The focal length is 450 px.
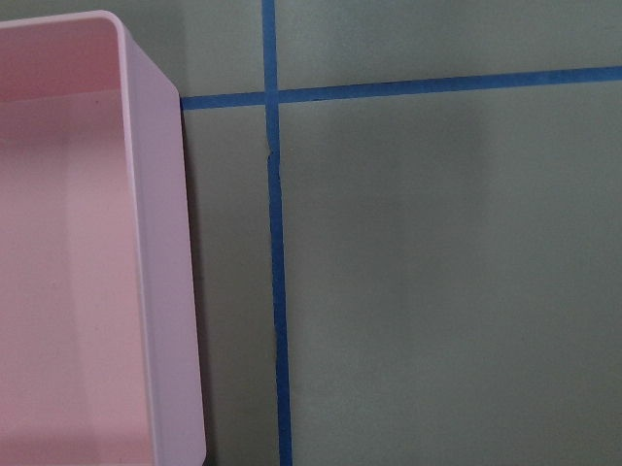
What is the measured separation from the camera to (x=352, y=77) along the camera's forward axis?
0.345 meters

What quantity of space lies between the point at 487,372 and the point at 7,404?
15.30 inches

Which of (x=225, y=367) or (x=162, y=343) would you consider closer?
(x=162, y=343)

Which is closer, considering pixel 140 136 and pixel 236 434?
pixel 140 136

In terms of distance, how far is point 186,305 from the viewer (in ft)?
1.090

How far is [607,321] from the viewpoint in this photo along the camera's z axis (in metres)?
0.331

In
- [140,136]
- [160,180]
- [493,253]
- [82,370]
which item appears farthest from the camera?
[82,370]

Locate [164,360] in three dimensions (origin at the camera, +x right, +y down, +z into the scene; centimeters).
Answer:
(-9.2, 8.1, 28.0)

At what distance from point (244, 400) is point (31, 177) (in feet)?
0.821

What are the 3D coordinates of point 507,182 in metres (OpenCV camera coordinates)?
(0.146, -0.037, 0.336)

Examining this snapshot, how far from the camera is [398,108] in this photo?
342 millimetres

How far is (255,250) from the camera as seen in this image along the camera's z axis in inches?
13.91

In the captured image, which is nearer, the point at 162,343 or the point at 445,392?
the point at 162,343

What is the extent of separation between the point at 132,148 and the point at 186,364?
0.518ft

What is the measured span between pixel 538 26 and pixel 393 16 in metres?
0.108

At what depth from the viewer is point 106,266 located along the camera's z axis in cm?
36.2

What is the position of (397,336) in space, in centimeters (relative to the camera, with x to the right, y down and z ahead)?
(6.6, 8.1, 34.5)

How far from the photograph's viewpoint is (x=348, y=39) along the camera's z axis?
345 millimetres

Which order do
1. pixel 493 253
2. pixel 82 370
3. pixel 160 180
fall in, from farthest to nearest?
pixel 82 370 > pixel 493 253 > pixel 160 180

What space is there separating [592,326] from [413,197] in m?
0.162

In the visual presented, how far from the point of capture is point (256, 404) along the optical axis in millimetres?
355

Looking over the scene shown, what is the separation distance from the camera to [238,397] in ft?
1.167

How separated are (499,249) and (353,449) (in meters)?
0.190
